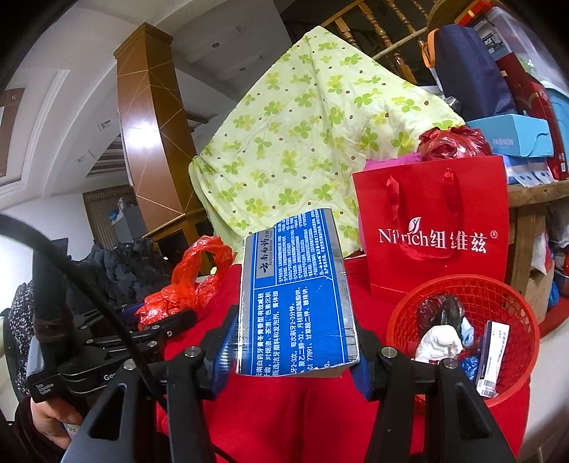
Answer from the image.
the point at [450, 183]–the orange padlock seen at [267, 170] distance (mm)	Not in view.
distance camera to the blue box seen at [298, 303] (mm)	97
